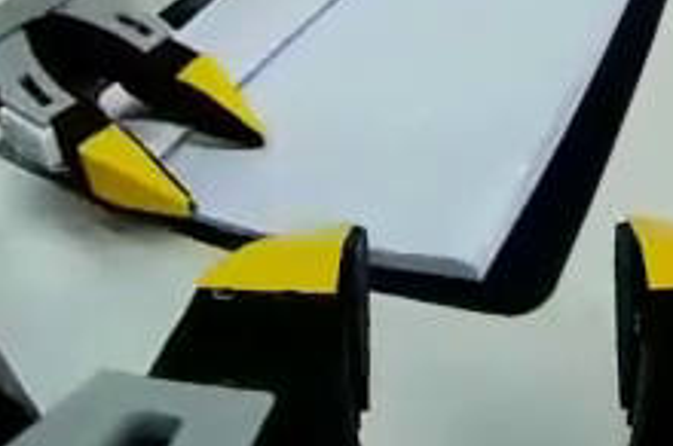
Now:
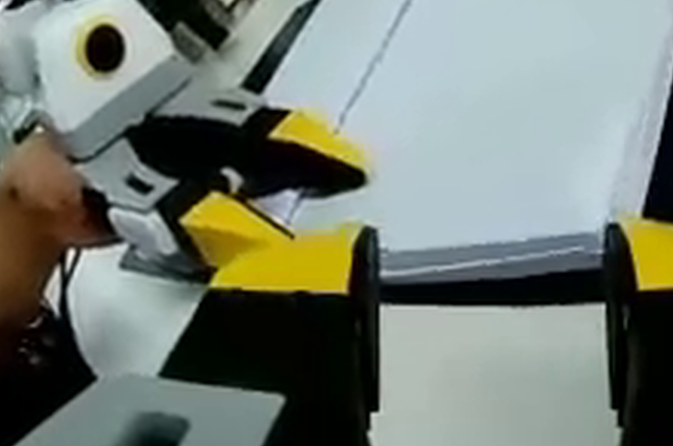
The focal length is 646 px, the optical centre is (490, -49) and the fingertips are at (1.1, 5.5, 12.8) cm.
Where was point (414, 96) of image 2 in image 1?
[324, 84]
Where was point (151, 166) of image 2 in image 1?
[48, 71]
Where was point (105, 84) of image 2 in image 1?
out of view
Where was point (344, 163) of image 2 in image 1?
[244, 123]
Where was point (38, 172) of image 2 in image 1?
out of view
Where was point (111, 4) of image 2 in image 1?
out of view
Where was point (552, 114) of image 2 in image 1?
[452, 143]
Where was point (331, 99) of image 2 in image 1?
[241, 56]
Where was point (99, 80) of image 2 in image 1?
out of view
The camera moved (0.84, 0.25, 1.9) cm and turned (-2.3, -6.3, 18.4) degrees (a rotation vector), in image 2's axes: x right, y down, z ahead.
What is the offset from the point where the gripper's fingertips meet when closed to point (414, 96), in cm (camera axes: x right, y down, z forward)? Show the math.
Same point in image 1: (324, 84)
Lens distortion: too large to triangulate
Depth ≈ 27.3 cm
Right of the camera ≈ -3.3 cm
Down from the camera ≈ 6.3 cm
Offset = (right, down, depth) - fingertips = (-3.3, 6.3, 27.3) - (1.1, 5.5, 12.8) = (-4.4, 0.8, 14.5) cm
Between the fingers? no
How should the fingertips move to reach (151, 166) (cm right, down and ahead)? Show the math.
Same point in image 1: (48, 71)
Lens distortion: too large to triangulate
Depth ≈ 25.2 cm
Right of the camera ≈ -15.3 cm
Down from the camera ≈ 9.8 cm
Offset = (right, down, depth) - fingertips = (-15.3, 9.8, 25.2) - (1.1, 5.5, 12.8) = (-16.4, 4.3, 12.4) cm
Between the fingers? no
